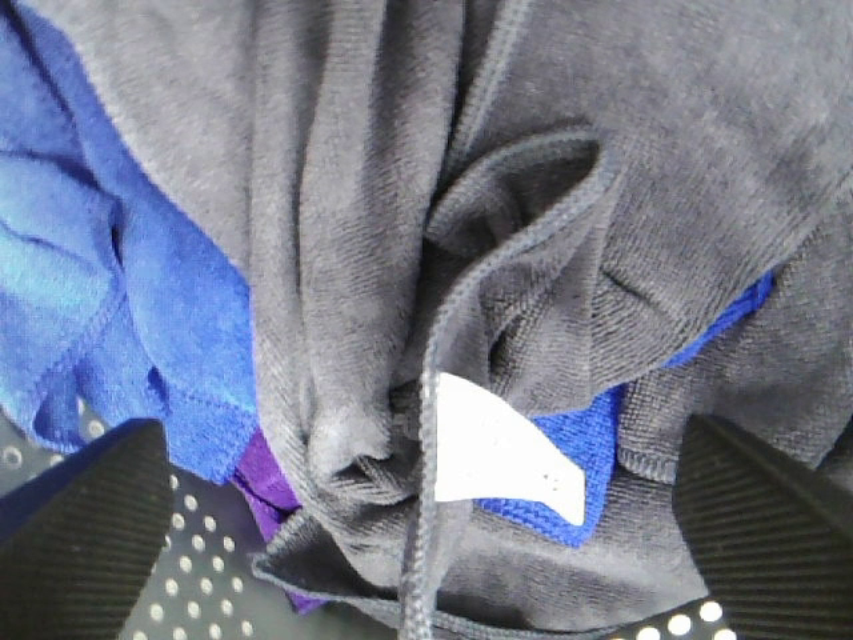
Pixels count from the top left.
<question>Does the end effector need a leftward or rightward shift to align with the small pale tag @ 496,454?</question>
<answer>Right.</answer>
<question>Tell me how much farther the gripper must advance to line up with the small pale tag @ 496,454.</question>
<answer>16 mm.</answer>
